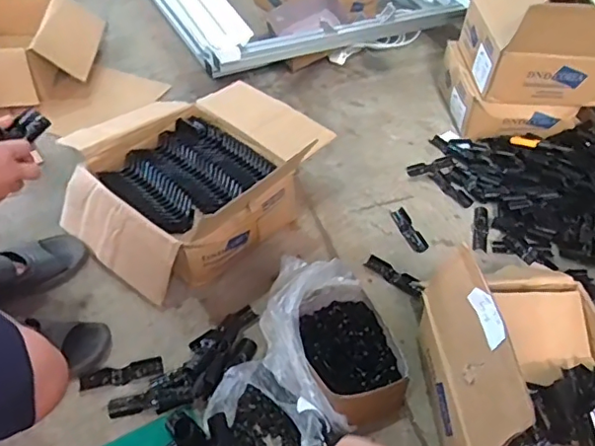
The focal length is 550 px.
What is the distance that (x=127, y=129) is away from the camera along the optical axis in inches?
47.32

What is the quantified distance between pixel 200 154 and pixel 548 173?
761 mm

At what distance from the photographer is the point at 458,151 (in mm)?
1336

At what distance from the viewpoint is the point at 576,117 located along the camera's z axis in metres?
1.35

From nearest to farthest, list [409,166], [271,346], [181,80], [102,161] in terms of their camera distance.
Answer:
[271,346] < [102,161] < [409,166] < [181,80]

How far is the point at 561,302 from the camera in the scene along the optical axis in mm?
879

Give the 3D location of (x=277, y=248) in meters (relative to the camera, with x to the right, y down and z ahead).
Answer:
(-0.037, 0.052, 1.134)

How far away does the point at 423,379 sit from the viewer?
915 millimetres

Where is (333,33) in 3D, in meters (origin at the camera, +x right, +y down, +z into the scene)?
(0.096, -0.490, 1.457)

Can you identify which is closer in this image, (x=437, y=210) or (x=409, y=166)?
(x=437, y=210)

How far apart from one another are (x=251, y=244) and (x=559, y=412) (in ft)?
2.07

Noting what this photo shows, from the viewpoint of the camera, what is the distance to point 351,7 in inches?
67.75

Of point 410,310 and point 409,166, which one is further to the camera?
point 409,166

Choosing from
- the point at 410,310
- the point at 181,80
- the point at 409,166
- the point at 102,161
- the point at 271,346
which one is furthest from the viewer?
the point at 181,80

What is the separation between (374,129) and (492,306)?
2.589 ft

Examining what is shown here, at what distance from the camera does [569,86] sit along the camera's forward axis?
125.0cm

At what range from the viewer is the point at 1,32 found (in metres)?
1.66

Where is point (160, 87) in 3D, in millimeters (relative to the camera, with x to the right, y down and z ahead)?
(-343, -343, 1487)

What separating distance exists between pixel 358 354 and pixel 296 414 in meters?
0.15

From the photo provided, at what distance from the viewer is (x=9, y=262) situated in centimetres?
103.1

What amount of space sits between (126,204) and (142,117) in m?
0.26

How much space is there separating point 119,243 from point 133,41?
0.88 metres

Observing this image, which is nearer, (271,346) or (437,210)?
(271,346)
